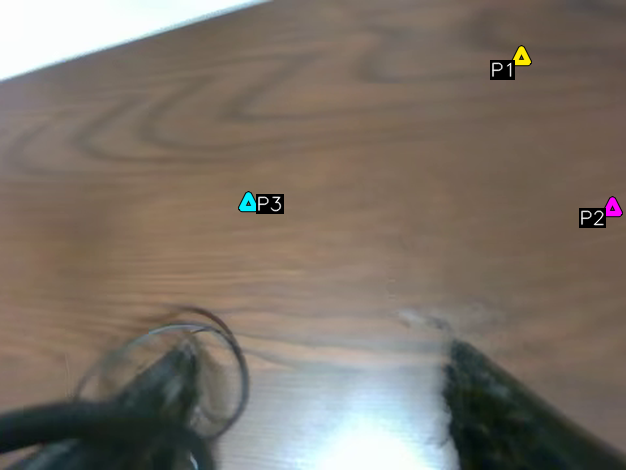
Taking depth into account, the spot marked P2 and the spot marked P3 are 0.30 meters apart.
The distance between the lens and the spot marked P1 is 0.33 meters.
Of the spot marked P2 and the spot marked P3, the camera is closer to the spot marked P2.
